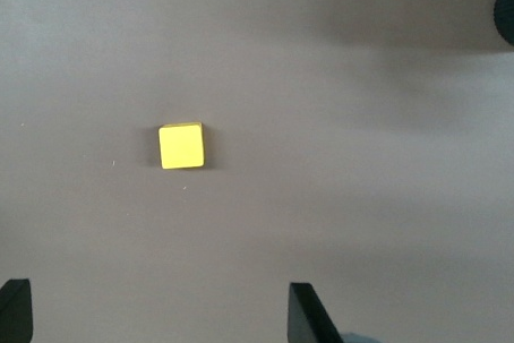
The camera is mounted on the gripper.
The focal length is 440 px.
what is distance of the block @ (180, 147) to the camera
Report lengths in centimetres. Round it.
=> about 52 cm
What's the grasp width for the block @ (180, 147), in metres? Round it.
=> about 0.05 m
